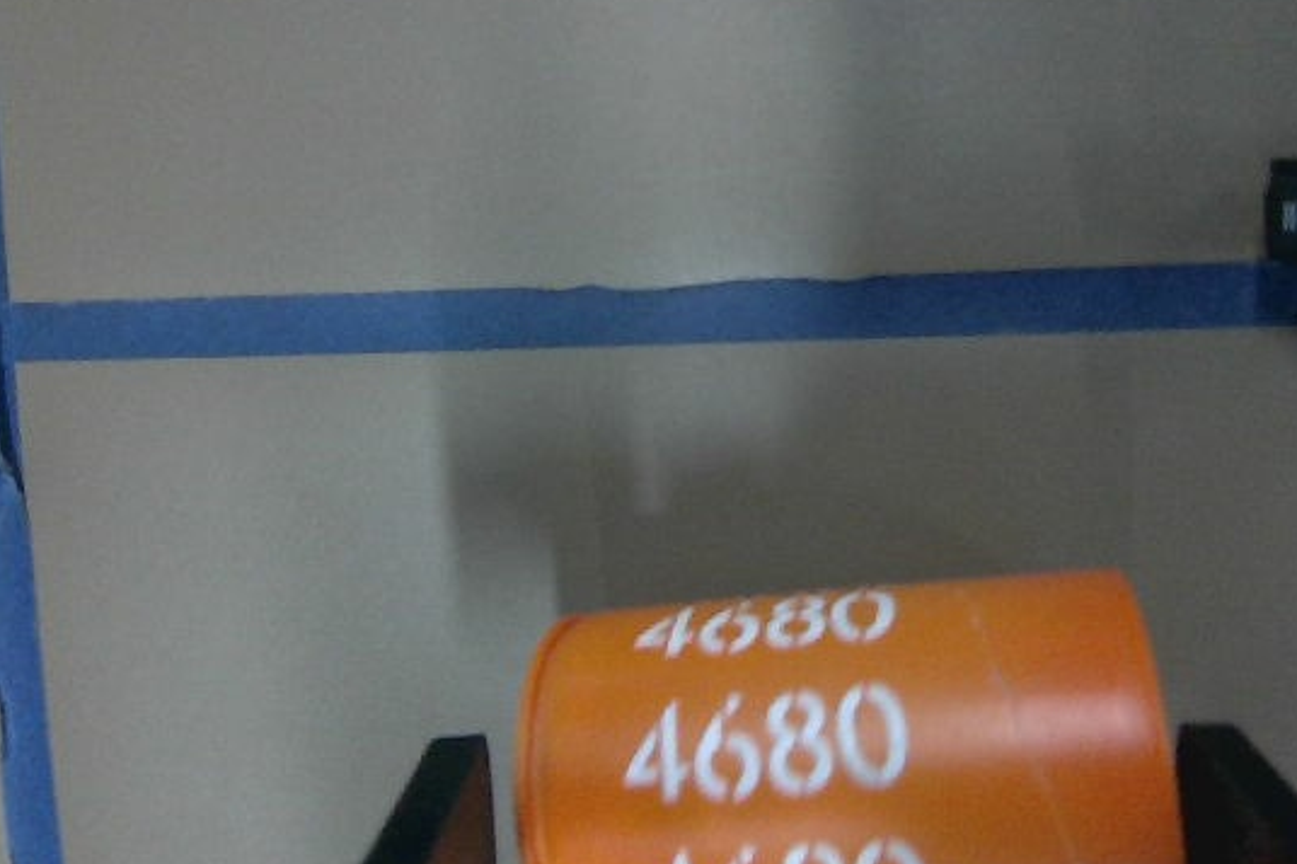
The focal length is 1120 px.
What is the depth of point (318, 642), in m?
0.19
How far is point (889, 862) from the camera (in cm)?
12.5
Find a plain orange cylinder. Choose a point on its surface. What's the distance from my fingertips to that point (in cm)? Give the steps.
Where the fingertips would meet: at (824, 757), depth ~ 16.0 cm
Plain orange cylinder: at (889, 756), depth ~ 12.7 cm
Forward = object depth - fingertip depth = 12.7 - 16.0 = -3.3 cm
Right of the fingertips ~ 0.5 cm
Down from the fingertips ~ -1.2 cm
Total distance = sqrt(forward**2 + right**2 + down**2) = sqrt((-3.3)**2 + 0.5**2 + (-1.2)**2) = 3.5 cm
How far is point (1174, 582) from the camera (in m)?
0.18
